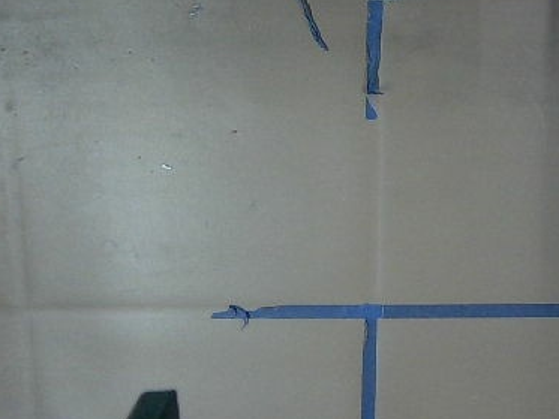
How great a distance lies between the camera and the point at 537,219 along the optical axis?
0.471m

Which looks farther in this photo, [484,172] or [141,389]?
[141,389]

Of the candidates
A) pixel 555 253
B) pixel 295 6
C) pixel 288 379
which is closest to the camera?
pixel 295 6

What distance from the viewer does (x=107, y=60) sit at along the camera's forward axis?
466mm

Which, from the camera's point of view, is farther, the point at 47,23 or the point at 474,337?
the point at 474,337

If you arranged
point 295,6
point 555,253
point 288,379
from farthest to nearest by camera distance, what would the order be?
1. point 288,379
2. point 555,253
3. point 295,6

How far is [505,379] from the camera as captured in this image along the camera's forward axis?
19.81 inches

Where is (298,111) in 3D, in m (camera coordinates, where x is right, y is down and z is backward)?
(0.013, -0.066, -0.465)

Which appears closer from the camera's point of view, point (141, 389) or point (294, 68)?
point (294, 68)

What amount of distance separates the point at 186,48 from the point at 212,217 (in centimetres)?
11.7

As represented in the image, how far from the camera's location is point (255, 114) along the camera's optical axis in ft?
1.535

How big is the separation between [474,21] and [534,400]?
0.905ft

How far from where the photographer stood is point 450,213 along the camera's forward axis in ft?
1.559

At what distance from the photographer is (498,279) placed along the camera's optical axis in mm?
484

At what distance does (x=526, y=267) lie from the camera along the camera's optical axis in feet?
1.577

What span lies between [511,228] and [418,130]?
3.73 inches

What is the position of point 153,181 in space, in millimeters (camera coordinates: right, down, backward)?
(-86, -19, -486)

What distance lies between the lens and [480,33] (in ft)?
1.450

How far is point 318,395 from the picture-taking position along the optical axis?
20.39 inches

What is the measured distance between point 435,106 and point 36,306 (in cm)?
31.3

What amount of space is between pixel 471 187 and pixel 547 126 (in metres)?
0.066

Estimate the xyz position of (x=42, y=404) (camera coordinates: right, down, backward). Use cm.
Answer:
(-17.2, 14.2, -53.7)

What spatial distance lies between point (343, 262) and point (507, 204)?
0.120 metres
